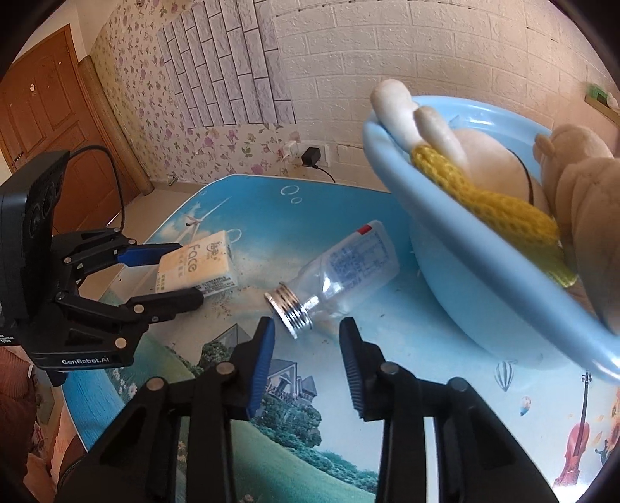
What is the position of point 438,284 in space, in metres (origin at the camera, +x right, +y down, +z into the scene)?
(0.069, 0.012, 0.112)

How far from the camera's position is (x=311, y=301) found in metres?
0.135

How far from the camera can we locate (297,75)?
1.836ft

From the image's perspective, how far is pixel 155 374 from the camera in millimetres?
131

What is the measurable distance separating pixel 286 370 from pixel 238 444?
5.4 centimetres

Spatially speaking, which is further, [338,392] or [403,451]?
[338,392]

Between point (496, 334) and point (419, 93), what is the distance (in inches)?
24.60

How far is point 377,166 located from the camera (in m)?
0.079

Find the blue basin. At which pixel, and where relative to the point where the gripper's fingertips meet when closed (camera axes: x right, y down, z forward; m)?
[446, 232], offset (0.034, -0.044, -0.076)

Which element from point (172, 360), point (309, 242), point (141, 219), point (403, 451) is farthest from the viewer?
point (141, 219)

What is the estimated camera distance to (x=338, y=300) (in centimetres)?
13.9

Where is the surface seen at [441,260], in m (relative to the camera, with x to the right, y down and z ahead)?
(0.059, 0.000, 0.093)

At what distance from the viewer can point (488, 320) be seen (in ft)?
0.258

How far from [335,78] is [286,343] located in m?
0.693

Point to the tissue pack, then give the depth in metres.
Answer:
(198, 267), 0.154 metres

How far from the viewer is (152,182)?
1.622m

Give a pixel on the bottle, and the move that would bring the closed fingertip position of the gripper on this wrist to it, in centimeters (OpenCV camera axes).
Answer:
[349, 263], offset (2.4, -3.5, 1.2)

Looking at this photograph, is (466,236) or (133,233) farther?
(133,233)

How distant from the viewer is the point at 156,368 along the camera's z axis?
134 millimetres

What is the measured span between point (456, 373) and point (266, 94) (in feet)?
2.867

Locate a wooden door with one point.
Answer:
[47,116]
